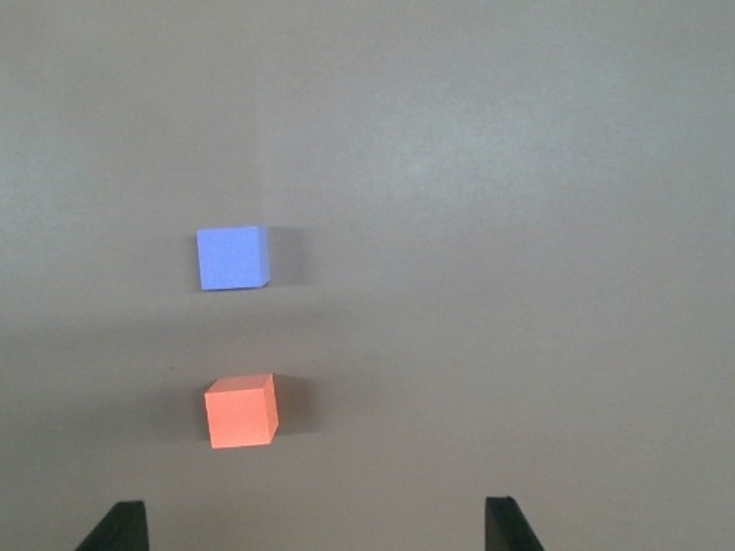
Q: depth from camera for the orange block at (243, 411)
A) 1262 millimeters B) 275 millimeters C) 589 millimeters D) 128 millimeters
A: C
Q: Given 300 millimeters, is the purple block at (234, 256) nearer the camera than that?
A) Yes B) No
A: B
Q: How far off is the point at (205, 252) from whoever took this picture?
A) 1697 millimeters B) 817 millimeters C) 567 millimeters D) 1178 millimeters
A: C
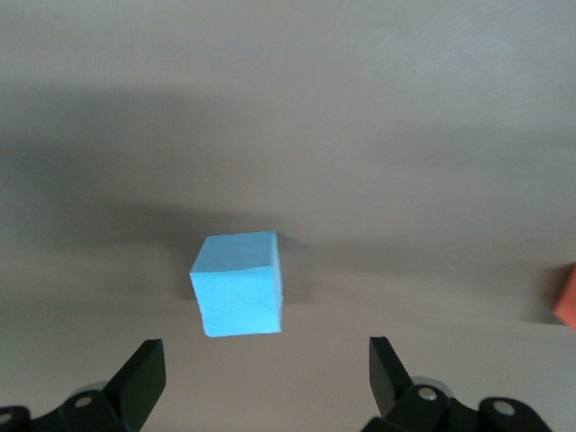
Q: depth from camera for the blue block at (237, 284)
A) 136 millimeters B) 431 millimeters C) 243 millimeters D) 77 millimeters
A: C
Q: Given 100 millimeters, is the point at (265, 213) nearer the camera than that?
A) No B) Yes
A: A
Q: How far off is the point at (376, 315) from whoever took this picture?
A) 174 millimeters B) 243 millimeters C) 124 millimeters D) 341 millimeters
A: D
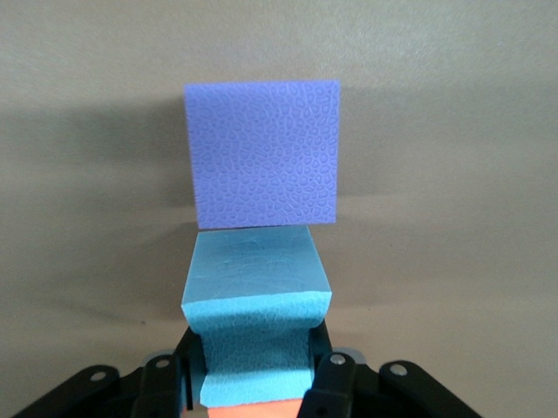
Q: depth from camera for the point at (127, 209)
A) 143 millimeters B) 212 millimeters C) 65 millimeters D) 96 millimeters
A: B
Q: Given 63 millimeters, is the purple block at (262, 152) nearer the camera than that?
A) Yes B) No
A: B
Q: How far off is the blue block at (256, 306) from whoever took this picture?
A) 129 millimeters B) 81 millimeters C) 32 millimeters D) 51 millimeters
A: A
